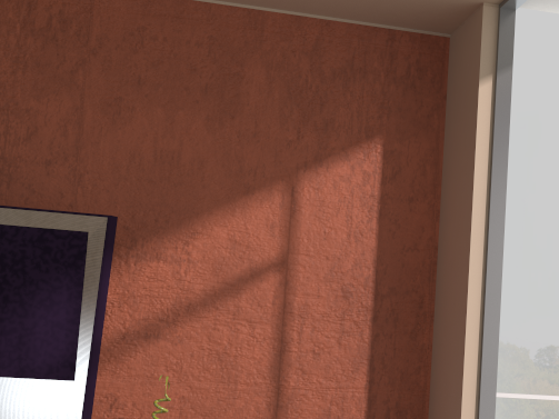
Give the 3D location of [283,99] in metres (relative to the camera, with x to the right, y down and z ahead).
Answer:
(0.03, -0.62, 5.65)

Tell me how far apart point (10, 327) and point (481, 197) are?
8.01ft

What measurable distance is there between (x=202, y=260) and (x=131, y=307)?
45 centimetres

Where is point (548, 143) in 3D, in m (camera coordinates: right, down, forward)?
(6.20, -1.53, 22.37)

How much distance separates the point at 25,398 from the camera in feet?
15.8

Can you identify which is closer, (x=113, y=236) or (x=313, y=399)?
(x=113, y=236)

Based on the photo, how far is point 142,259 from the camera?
542cm

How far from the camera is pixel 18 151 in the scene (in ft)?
17.7

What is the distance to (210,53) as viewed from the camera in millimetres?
5621

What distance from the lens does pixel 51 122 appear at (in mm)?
5449

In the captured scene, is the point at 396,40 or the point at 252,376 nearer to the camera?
the point at 252,376

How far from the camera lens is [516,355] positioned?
22.0m

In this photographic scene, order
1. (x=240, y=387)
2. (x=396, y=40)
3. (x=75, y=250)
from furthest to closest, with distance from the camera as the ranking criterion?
(x=396, y=40) → (x=240, y=387) → (x=75, y=250)

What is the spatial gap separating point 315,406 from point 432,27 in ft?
7.49

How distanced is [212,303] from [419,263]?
1.20 meters

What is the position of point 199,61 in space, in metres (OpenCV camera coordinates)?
(-0.44, -0.82, 5.60)

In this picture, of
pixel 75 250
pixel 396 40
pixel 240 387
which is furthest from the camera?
pixel 396 40

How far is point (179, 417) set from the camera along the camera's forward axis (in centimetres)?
533

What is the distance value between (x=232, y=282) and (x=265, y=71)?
3.96ft

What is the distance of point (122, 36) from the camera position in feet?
18.2

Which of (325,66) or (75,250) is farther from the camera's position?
(325,66)

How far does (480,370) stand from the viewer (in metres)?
4.99

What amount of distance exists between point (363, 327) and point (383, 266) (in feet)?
1.21
